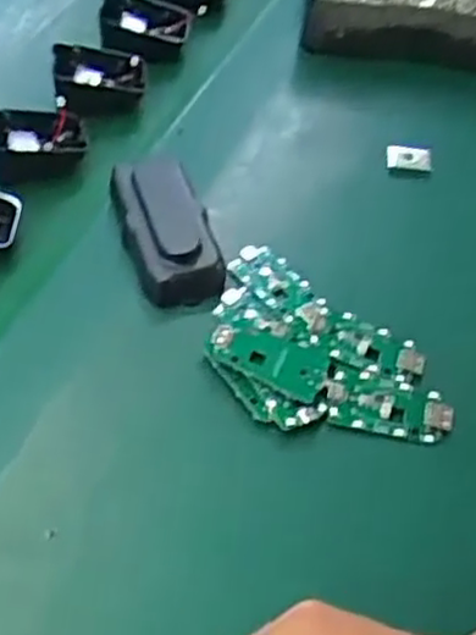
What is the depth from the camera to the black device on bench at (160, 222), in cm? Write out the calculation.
Edge pixels: (140, 160), (197, 304)
Real size across the line of sight ~ 9.5 cm
Size in pixels = sqrt((197 - 140)**2 + (304 - 160)**2) = 155 px
Focal length ~ 820 px
Distance from the camera = focal length * real size / size in pixels = 820 * 9.5 / 155 = 50.3 cm
